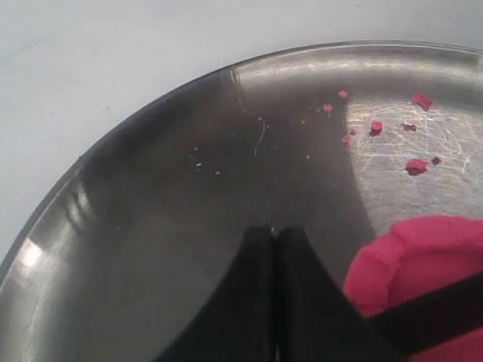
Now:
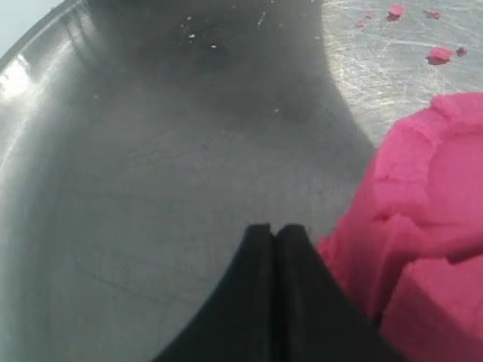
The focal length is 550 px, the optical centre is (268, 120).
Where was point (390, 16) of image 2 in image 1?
[372, 131]
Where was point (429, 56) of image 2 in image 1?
[407, 167]
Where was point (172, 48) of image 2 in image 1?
[181, 178]
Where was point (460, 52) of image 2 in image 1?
[435, 161]
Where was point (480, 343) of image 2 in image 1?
out of view
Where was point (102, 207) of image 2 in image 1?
[124, 331]
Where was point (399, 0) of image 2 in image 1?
[380, 116]
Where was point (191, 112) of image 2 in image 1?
[198, 235]
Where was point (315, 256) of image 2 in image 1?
on the gripper
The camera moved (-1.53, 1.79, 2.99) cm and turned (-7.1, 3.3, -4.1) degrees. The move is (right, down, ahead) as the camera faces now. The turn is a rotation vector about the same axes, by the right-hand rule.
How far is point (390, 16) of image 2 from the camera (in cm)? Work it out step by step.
In image 1: (372, 131)
Lens distortion: small
With the camera's turn undone = (372, 131) rotated by (7.1, -3.3, 4.1) degrees = (341, 69)
Shift in y = 69 - 16 = 53 px
Pixels from centre = 69 - 120 = -51 px
Depth = (focal length * move down - pixels from centre * move ahead) / shift = (550 * 1.79 - (-51) * 2.99) / 53 = (984.5 - (-152.49)) / 53 = 1136.99 / 53 = 21.5 cm
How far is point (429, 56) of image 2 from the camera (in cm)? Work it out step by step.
In image 1: (407, 167)
Lens distortion: small
With the camera's turn undone = (407, 167) rotated by (7.1, -3.3, 4.1) degrees = (372, 107)
Shift in x = 372 - 429 = -57 px
Pixels from centre = 372 - 268 = 104 px
Depth = (focal length * move right - pixels from centre * move ahead) / shift = (550 * (-1.53) - 104 * 2.99) / (-57) = (-841.5 - 310.96) / (-57) = -1152.46 / (-57) = 20.2 cm
